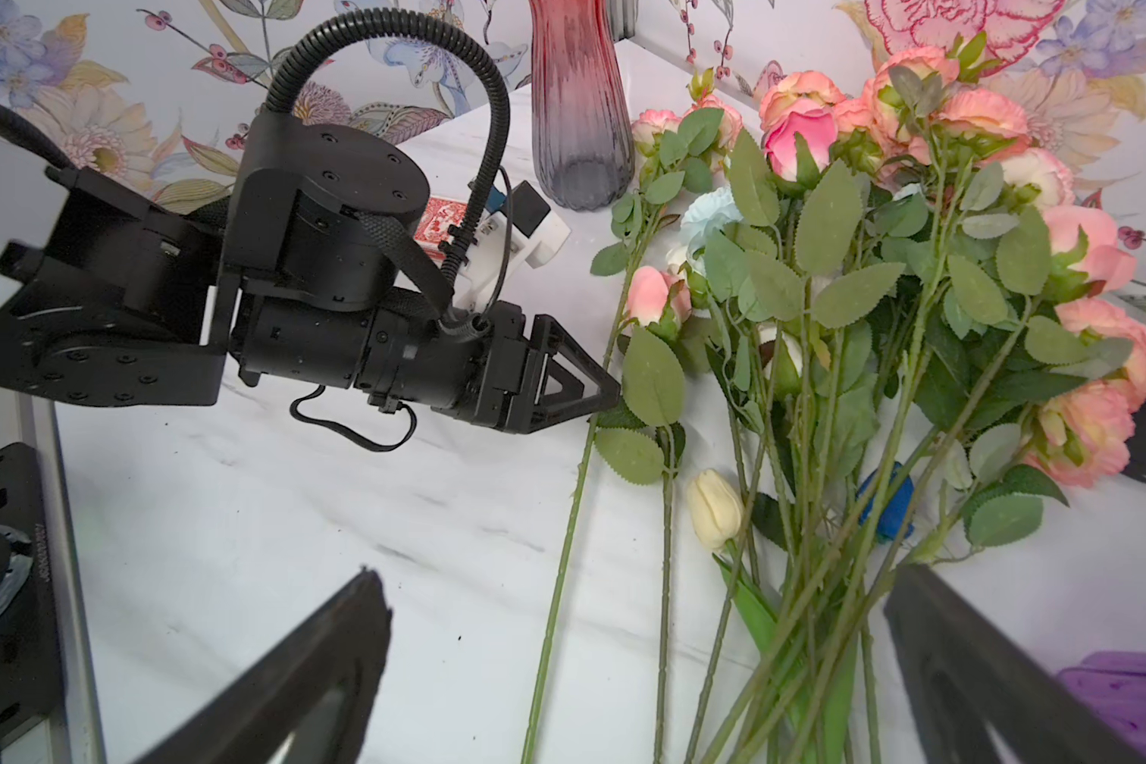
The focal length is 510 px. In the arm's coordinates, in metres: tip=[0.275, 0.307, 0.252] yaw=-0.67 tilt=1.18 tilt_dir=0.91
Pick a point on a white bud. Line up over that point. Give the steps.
White bud: pixel (715, 502)
Going straight down, the gripper lands at: (646, 729)
Error right in the image ≈ 0.043 m
Error up in the image ≈ 0.102 m
Image right, in the arm's axes = (cos(yaw), sin(yaw)) = (cos(-0.67), sin(-0.67)) = (0.784, -0.621)
Image up, in the arm's axes = (-sin(yaw), cos(yaw)) = (0.621, 0.784)
Move = error right × image right + error up × image up = 0.043 × (0.784, -0.621) + 0.102 × (0.621, 0.784) = (0.097, 0.053) m
Target = tip + move = (0.275, 0.307) + (0.097, 0.053) = (0.372, 0.360) m
Distance to move = √(0.097² + 0.053²) = 0.111 m
Lined up to begin with (within 0.02 m)? 0.111 ≥ 0.02, so no
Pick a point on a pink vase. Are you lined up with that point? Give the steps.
Pink vase: pixel (583, 111)
Going straight down, the gripper lands at: (646, 729)
Error right in the image ≈ -0.052 m
Error up in the image ≈ 0.400 m
Image right, in the arm's axes = (cos(yaw), sin(yaw)) = (cos(-0.67), sin(-0.67)) = (0.784, -0.621)
Image up, in the arm's axes = (-sin(yaw), cos(yaw)) = (0.621, 0.784)
Move = error right × image right + error up × image up = -0.052 × (0.784, -0.621) + 0.400 × (0.621, 0.784) = (0.208, 0.346) m
Target = tip + move = (0.275, 0.307) + (0.208, 0.346) = (0.483, 0.653) m
Distance to move = √(0.208² + 0.346²) = 0.404 m
Lined up (within 0.02 m)? 0.404 ≥ 0.02, so no
